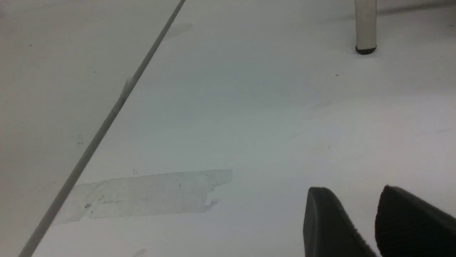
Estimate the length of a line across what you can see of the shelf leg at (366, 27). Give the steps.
True size ≈ 2.2 cm
Opposite edges: (355, 27), (376, 27)
Size in the image = 376 - 355 = 21 px
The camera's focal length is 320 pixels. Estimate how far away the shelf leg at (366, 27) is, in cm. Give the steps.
Distance from the camera = focal length × true size / size in the image = 320 × 2.2 / 21 = 33.5 cm
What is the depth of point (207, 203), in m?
0.290
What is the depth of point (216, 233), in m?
0.266
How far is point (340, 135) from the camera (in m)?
0.303
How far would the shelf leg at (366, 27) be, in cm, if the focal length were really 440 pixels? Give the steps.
Distance from the camera = focal length × true size / size in the image = 440 × 2.2 / 21 = 46.1 cm
